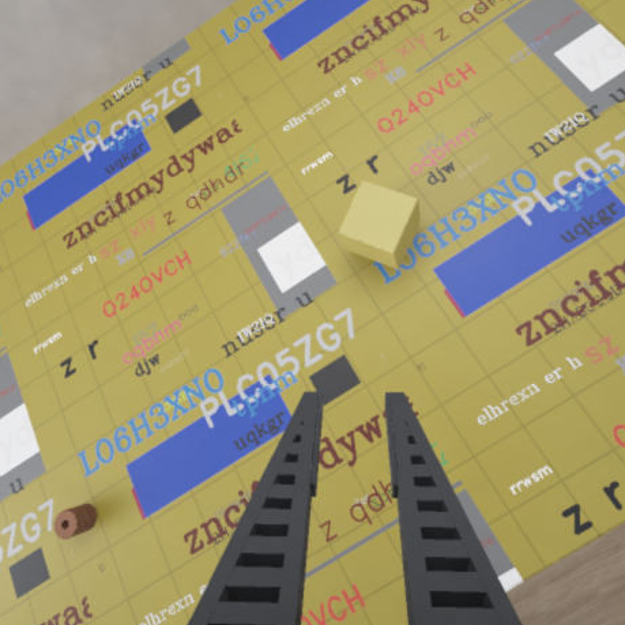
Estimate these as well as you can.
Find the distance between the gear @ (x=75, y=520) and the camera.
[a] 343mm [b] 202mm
[a]
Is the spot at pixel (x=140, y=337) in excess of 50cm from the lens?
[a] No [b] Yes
[a]
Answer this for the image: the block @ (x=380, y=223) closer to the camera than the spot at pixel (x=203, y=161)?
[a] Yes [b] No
[a]
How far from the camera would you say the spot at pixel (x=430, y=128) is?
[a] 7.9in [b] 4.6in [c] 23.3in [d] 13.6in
[d]
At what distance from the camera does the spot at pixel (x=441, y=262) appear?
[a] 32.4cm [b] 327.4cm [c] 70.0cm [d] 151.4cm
[a]
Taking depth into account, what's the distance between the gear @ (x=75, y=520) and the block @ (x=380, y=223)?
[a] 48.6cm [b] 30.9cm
[b]
